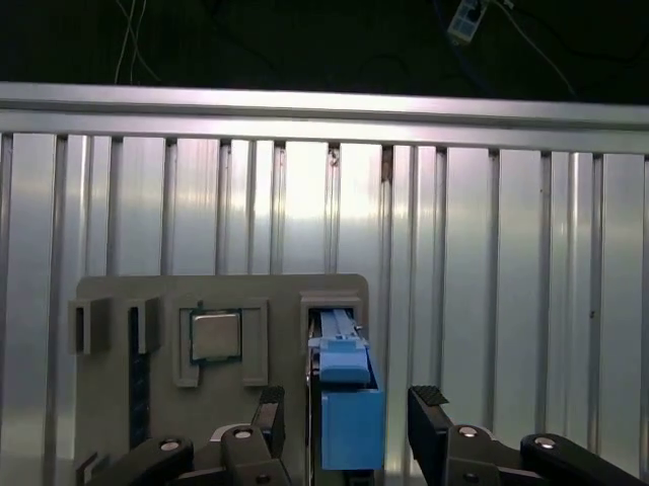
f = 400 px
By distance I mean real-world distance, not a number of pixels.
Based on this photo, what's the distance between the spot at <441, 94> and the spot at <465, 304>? 98.9 cm
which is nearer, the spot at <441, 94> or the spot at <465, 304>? the spot at <465, 304>
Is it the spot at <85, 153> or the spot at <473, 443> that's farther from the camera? the spot at <85, 153>
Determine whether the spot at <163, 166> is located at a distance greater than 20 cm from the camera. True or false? true
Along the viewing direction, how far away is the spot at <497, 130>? 30.0 cm
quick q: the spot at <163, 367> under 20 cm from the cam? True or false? false
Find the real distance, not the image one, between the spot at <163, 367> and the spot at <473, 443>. 23.4 cm
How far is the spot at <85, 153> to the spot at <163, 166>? 5.9 cm
